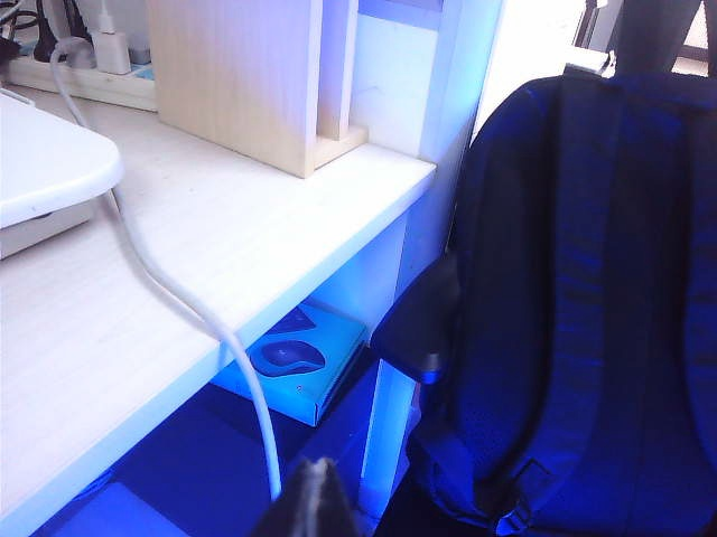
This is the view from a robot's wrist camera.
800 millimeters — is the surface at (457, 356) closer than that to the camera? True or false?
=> True
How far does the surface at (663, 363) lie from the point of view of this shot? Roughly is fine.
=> Somewhere near 487 millimeters.
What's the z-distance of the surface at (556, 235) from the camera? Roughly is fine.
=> Somewhere near 467 millimeters.
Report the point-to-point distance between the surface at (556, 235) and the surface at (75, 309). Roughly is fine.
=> Roughly 388 millimeters in a straight line.
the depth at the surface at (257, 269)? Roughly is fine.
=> Estimated at 376 millimeters.
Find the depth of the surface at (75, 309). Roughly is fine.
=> The depth is 315 millimeters.
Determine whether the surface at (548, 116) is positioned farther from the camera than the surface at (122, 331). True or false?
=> True
